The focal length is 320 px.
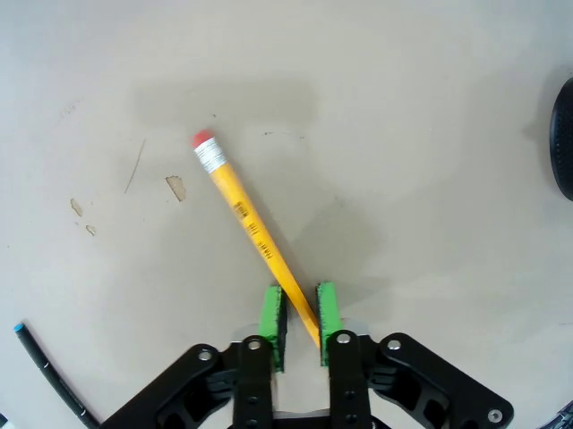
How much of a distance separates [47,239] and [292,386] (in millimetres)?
167

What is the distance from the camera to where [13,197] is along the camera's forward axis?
140 millimetres

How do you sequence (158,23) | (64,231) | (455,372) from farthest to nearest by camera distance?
(64,231), (158,23), (455,372)

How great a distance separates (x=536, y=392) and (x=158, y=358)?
315mm

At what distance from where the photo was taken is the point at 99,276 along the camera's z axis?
0.509 ft

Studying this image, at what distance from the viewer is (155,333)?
0.546ft

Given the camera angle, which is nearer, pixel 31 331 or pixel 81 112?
pixel 81 112

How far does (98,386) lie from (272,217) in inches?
7.08

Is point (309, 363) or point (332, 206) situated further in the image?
point (309, 363)

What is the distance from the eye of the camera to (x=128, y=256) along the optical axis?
15.1 cm

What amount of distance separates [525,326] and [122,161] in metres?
0.264

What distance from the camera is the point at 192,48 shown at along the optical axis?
12.2 cm

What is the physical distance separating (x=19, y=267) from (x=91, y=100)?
11.9 centimetres

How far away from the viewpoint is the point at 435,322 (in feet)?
0.545

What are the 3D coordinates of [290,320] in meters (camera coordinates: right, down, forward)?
(0.002, 0.053, 0.163)

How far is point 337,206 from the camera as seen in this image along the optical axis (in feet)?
0.475

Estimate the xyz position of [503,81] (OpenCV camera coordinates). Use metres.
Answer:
(0.108, -0.069, 0.126)

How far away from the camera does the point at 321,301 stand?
0.136 m

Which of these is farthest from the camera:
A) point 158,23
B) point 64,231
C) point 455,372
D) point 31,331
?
point 31,331

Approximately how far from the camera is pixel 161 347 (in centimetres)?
16.9

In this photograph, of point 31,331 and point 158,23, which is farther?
point 31,331

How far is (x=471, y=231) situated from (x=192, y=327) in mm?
156

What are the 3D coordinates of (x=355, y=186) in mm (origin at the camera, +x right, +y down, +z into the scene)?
(31, -15, 142)
